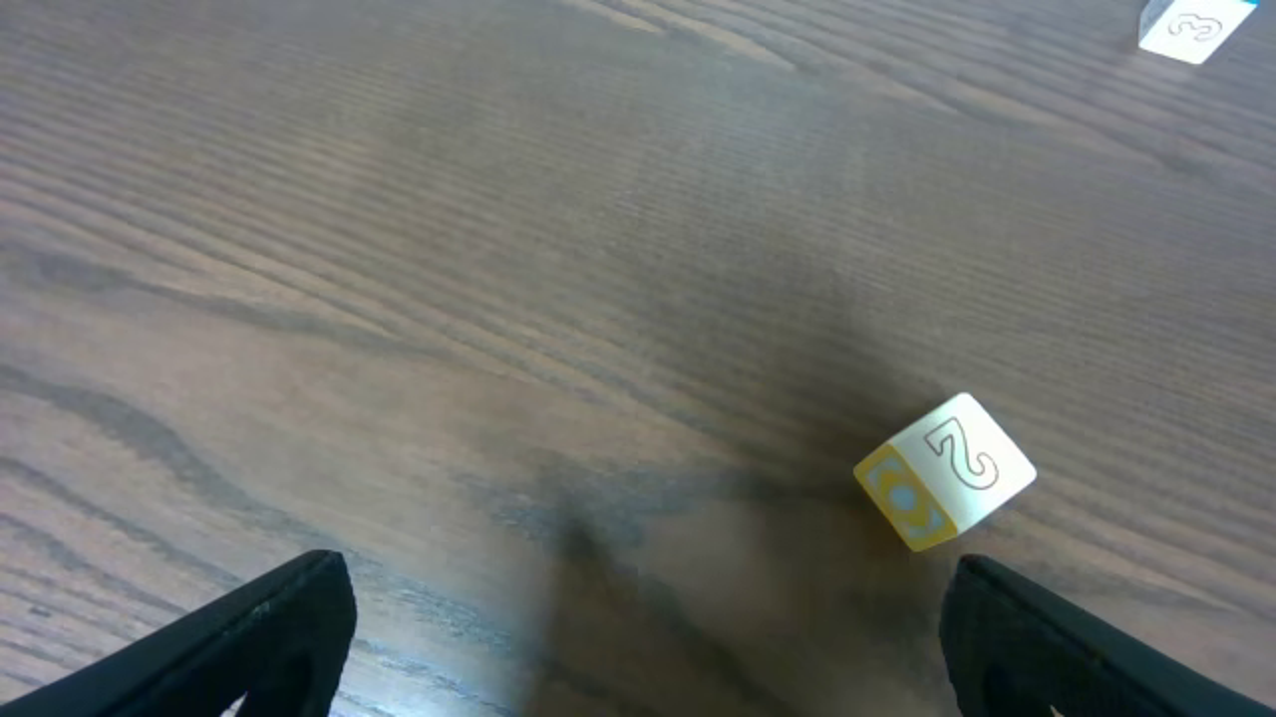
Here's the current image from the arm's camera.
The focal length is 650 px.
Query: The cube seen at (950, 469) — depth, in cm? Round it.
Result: 17
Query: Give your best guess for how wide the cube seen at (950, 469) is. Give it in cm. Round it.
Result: 3
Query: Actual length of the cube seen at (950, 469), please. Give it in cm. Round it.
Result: 4
